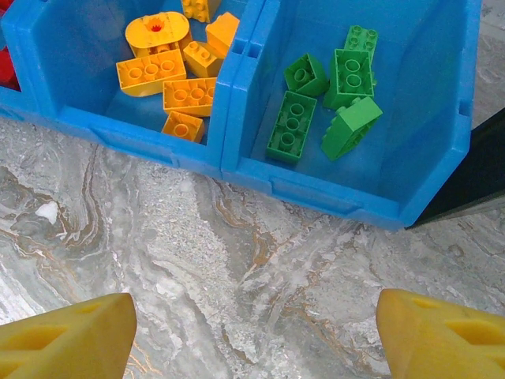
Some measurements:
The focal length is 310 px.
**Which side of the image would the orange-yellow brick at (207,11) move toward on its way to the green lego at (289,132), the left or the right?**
right

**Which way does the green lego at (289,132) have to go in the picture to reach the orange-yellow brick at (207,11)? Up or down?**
up

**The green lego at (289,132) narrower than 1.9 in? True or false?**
true

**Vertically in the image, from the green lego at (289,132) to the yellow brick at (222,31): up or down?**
up

